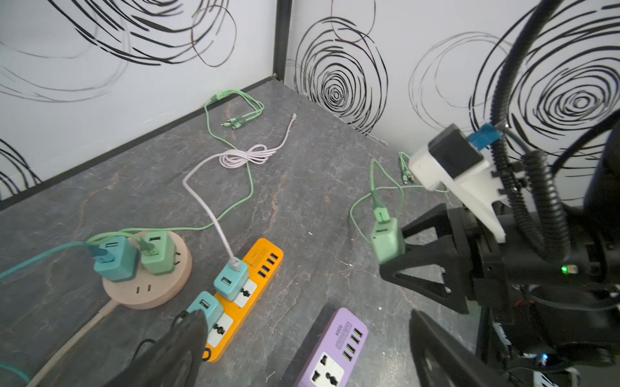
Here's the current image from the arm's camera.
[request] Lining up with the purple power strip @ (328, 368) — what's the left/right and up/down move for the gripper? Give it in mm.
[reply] 28 mm right and 216 mm down.
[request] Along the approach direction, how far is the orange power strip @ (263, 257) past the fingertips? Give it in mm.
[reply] 200 mm.
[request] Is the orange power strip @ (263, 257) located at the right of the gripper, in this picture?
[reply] Nope.
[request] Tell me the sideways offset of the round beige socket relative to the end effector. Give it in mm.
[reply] 209 mm left.
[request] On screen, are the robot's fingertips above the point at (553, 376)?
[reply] Yep.
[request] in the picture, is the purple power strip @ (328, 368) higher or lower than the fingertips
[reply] Lower.
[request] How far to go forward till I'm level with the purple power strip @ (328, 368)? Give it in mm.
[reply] 91 mm.
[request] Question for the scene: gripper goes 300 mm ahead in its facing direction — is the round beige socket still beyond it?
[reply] Nope.
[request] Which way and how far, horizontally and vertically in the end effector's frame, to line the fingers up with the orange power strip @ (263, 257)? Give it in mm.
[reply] 65 mm left and 141 mm down.
